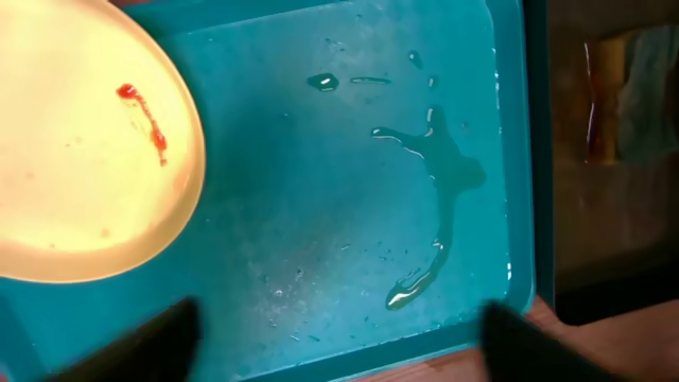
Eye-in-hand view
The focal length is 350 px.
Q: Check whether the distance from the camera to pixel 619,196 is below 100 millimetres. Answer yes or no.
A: No
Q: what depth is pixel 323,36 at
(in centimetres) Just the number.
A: 23.0
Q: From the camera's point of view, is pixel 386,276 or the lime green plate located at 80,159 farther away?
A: pixel 386,276
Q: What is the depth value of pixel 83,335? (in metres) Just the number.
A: 0.261
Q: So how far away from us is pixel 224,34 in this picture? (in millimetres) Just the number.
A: 222
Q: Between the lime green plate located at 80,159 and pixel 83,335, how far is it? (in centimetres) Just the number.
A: 14.0
